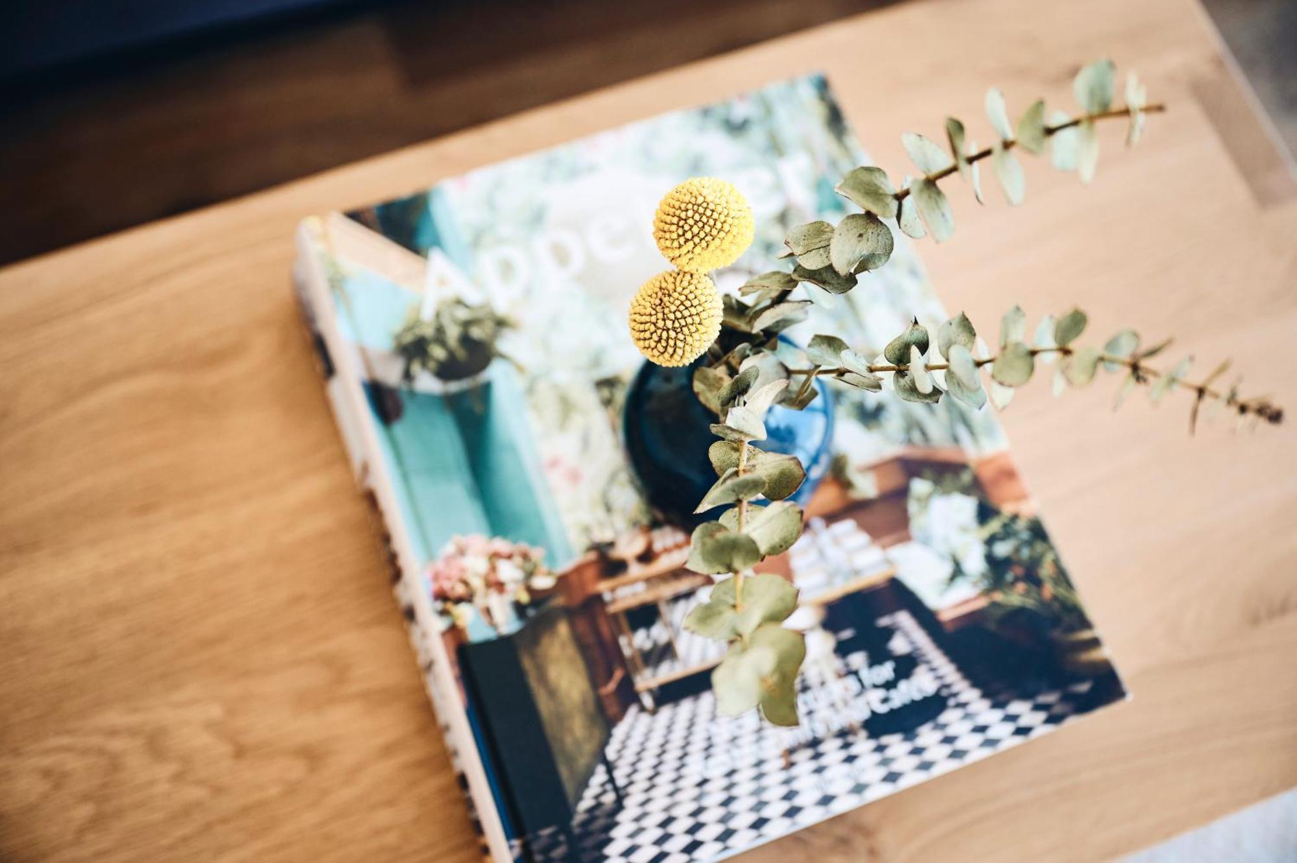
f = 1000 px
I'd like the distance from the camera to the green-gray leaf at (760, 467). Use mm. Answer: 329
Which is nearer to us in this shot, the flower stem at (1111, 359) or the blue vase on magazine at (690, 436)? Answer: flower stem
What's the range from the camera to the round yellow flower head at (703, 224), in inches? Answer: 12
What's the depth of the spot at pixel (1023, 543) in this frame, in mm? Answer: 500
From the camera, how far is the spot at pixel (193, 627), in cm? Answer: 50
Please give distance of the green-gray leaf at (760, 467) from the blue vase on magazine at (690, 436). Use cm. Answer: 9
